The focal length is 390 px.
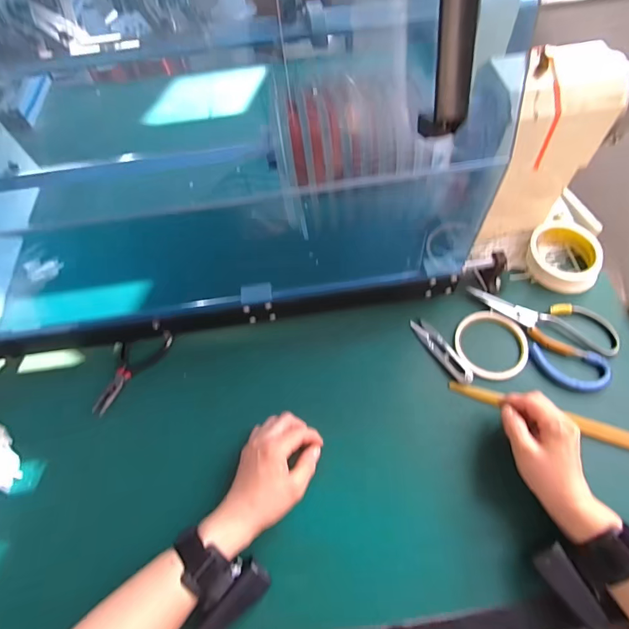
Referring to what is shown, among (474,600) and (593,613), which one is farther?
(474,600)

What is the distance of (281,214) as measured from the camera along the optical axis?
24.28 inches

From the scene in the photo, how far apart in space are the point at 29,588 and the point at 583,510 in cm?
57.1

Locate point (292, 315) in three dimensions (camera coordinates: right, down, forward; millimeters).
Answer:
(-24, 2, 504)

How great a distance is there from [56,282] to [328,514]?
501 millimetres

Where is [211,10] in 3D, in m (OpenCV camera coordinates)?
(-0.524, -1.586, 2.076)

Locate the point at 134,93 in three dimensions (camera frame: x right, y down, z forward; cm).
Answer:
(-37.9, -47.4, 86.1)

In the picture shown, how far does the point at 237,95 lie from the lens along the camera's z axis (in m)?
0.777

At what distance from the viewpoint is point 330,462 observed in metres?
0.475

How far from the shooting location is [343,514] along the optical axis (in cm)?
45.4

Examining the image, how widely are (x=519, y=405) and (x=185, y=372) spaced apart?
0.399m

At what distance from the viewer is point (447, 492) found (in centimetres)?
42.9

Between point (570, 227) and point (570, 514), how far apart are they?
0.391 meters

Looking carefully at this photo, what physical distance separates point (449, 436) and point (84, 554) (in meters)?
0.439

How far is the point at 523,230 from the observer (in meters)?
0.547

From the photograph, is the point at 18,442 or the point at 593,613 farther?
the point at 18,442

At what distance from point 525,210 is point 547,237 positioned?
64 millimetres

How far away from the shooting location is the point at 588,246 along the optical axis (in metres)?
0.524

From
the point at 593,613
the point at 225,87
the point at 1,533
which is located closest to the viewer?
the point at 593,613

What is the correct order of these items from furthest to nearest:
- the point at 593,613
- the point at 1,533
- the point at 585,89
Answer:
1. the point at 1,533
2. the point at 585,89
3. the point at 593,613

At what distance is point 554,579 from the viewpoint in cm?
33.5

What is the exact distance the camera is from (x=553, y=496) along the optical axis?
0.349m
